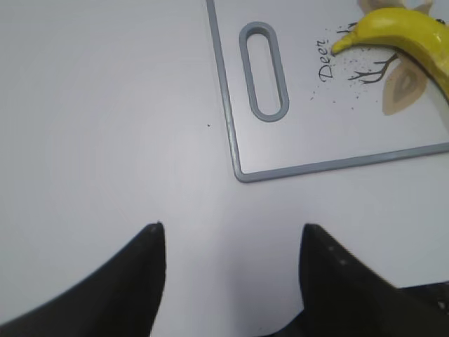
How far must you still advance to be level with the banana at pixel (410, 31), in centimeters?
Still 25.3 cm.
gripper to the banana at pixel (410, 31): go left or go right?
Right.
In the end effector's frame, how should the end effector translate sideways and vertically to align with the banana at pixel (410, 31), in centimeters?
It's 17.2 cm right and 7.0 cm up in the gripper's frame.
